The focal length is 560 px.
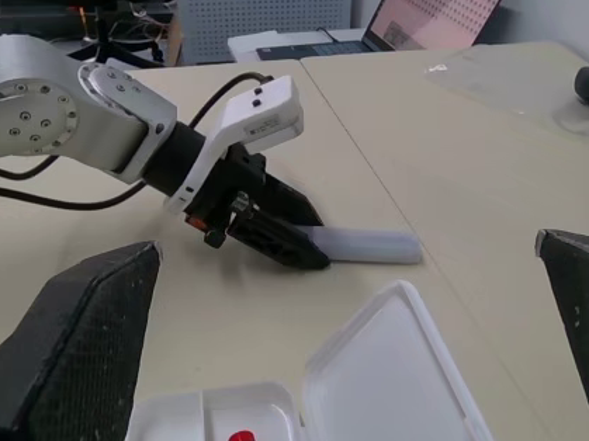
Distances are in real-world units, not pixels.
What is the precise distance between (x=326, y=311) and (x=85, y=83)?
0.20m

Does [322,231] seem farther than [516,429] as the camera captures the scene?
Yes

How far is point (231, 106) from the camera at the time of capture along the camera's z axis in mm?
340

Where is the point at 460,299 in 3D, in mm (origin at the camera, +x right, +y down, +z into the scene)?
(112, 54, 376)

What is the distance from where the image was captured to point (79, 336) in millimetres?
69

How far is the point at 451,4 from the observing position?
936 millimetres

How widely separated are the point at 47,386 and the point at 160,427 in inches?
9.83

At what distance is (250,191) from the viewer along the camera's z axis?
0.37 metres

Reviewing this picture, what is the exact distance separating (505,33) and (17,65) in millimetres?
804

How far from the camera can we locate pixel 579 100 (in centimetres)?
63.8

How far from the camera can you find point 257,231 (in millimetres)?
367

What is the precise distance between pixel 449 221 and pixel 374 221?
6.1 centimetres

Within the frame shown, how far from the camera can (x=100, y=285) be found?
0.254 ft

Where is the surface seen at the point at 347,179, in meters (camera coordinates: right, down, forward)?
(0.047, -0.037, 0.489)

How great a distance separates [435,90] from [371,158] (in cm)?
18.5

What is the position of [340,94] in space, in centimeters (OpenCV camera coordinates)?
(5.3, -14.4, 62.9)

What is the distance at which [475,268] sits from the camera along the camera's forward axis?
403mm

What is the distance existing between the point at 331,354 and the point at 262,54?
88.1 cm

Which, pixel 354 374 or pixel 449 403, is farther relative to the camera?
pixel 354 374

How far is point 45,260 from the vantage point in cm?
38.8

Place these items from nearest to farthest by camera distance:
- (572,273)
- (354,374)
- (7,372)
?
(7,372)
(572,273)
(354,374)

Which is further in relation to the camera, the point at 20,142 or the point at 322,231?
the point at 322,231

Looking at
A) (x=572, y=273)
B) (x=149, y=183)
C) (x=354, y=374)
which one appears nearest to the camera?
(x=572, y=273)
